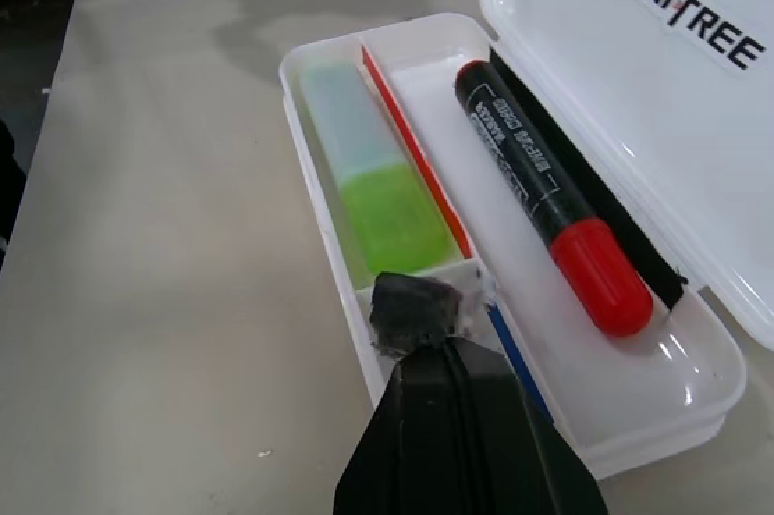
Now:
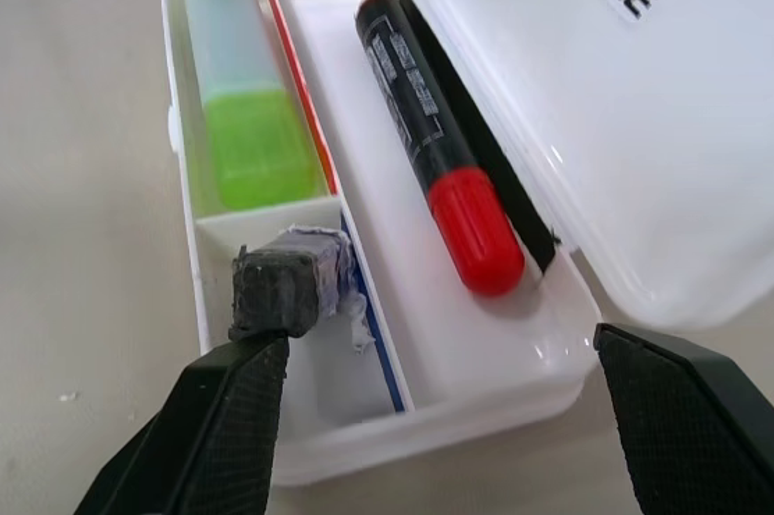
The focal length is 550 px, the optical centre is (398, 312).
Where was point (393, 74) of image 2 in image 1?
[500, 136]
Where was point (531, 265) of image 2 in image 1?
[657, 303]
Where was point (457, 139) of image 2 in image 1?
[573, 192]
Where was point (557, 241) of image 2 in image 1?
[684, 281]
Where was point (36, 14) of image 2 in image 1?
[178, 118]
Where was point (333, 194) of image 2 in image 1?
[467, 256]
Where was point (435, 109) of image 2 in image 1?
[547, 165]
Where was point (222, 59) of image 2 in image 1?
[348, 142]
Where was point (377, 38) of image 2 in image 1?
[481, 104]
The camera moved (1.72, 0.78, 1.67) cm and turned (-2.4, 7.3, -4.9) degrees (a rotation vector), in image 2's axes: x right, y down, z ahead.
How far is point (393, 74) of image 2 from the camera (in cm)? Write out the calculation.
Match in image 1: (500, 136)
Lens distortion: small
With the camera's turn undone = (500, 136) rotated by (2.4, -7.3, 4.9) degrees = (445, 120)
Shift in x = 445 - 393 = 52 px
Pixels from centre = 445 - 398 = 47 px
Depth = (focal length * move right - pixels from centre * move ahead) / shift = (550 * 1.72 - 47 * 1.67) / 52 = (946 - 78.49) / 52 = 867.51 / 52 = 16.7 cm
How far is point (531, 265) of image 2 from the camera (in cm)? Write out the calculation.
Match in image 1: (657, 303)
Lens distortion: small
With the camera's turn undone = (657, 303) rotated by (2.4, -7.3, 4.9) degrees = (577, 299)
Shift in x = 577 - 531 = 46 px
Pixels from centre = 577 - 398 = 179 px
Depth = (focal length * move right - pixels from centre * move ahead) / shift = (550 * 1.72 - 179 * 1.67) / 46 = (946 - 298.93) / 46 = 647.07 / 46 = 14.1 cm
